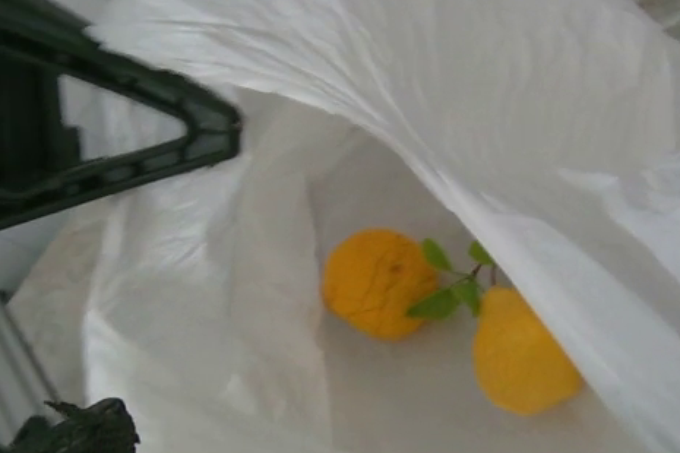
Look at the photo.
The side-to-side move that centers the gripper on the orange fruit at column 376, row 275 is 1.8 centimetres left.
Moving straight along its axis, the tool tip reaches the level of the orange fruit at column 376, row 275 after 21.1 centimetres.
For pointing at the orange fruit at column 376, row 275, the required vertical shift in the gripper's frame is down.
